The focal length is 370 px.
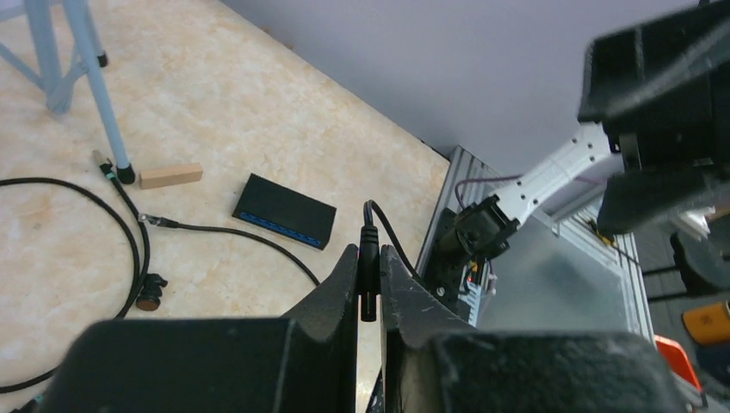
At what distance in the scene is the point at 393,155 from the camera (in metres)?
0.760

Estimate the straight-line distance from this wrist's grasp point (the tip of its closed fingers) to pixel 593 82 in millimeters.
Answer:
147

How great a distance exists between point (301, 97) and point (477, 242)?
0.430 meters

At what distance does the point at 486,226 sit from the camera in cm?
55.1

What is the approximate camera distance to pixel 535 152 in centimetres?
83.0

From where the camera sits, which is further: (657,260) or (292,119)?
(657,260)

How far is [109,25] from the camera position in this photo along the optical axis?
601 millimetres

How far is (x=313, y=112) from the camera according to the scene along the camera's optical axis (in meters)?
0.718

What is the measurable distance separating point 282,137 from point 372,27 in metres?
0.320

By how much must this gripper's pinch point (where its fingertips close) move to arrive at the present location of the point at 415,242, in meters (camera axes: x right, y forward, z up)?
(0.078, 0.509, -0.044)

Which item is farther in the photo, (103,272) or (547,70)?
(547,70)

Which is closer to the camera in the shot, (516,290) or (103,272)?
(103,272)

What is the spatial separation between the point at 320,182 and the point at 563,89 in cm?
50.7

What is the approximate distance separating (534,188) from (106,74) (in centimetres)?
65.7

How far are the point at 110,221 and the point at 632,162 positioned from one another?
20.75 inches

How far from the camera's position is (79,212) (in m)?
0.435

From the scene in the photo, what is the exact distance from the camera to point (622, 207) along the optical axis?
19.3cm

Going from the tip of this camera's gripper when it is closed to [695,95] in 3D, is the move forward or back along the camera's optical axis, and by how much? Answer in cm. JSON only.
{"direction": "forward", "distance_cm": 4.8}

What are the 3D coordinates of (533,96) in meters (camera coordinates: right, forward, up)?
(0.329, 0.751, 0.223)

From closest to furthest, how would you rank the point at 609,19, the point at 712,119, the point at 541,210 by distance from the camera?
the point at 712,119
the point at 609,19
the point at 541,210

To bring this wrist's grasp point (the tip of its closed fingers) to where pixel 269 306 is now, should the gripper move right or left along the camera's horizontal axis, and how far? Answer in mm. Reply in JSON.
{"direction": "left", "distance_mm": 131}

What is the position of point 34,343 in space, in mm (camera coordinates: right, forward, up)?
(-327, 357, -133)

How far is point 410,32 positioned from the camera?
749 millimetres

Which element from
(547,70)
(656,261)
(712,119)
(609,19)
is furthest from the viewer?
(656,261)

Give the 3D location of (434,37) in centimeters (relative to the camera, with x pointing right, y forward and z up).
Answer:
(12.6, 74.0, 33.8)

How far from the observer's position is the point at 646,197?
7.54 inches

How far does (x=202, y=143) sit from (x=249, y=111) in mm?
113
